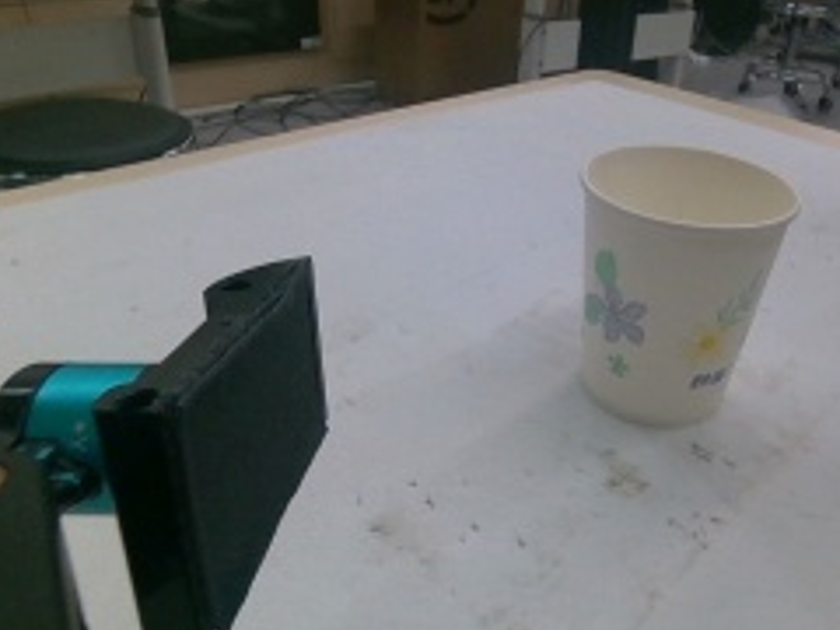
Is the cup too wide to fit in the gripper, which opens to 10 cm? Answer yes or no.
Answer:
no
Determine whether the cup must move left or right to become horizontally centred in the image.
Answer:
left
